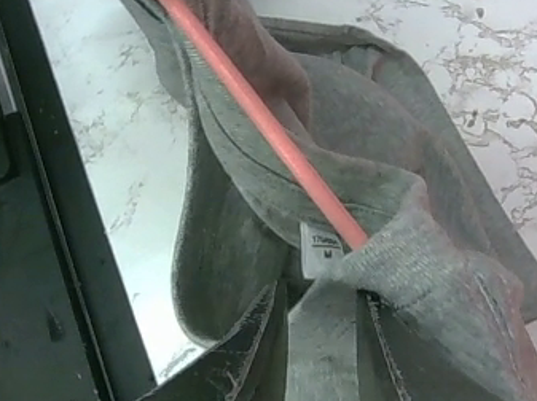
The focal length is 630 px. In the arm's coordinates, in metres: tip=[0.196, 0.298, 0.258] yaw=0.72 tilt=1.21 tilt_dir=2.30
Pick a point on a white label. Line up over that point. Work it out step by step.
White label: at (321, 250)
Spot straight below the gripper: (322, 302)
Gap right in the picture ≈ -0.002 m
Gap up in the picture ≈ 0.022 m
Picture right, in the arm's axes = (cos(yaw), sin(yaw)) = (cos(0.72), sin(0.72)) = (0.752, 0.659)
Picture up, in the arm's axes = (-sin(yaw), cos(yaw)) = (-0.659, 0.752)
Move = gap right × picture right + gap up × picture up = -0.002 × (0.752, 0.659) + 0.022 × (-0.659, 0.752) = (-0.016, 0.015) m
New position = tip + move = (0.196, 0.298) + (-0.016, 0.015) = (0.180, 0.313) m
Length of the move = √((-0.016)² + 0.015²) = 0.022 m
Lined up before moving (within 0.02 m)? 0.022 ≥ 0.02, so no
